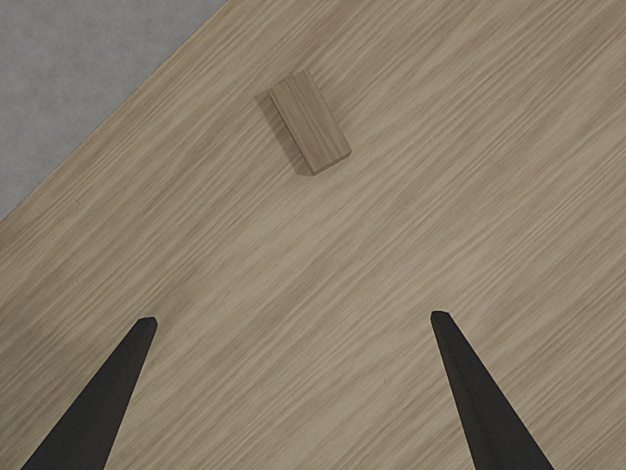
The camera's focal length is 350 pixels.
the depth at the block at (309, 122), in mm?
about 335 mm
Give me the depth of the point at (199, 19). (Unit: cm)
about 123.7 cm
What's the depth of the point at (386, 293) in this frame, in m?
about 0.370 m
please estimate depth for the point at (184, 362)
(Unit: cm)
about 37.3 cm
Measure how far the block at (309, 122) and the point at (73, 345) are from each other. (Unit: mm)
about 344 mm
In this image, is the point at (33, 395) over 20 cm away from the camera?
yes
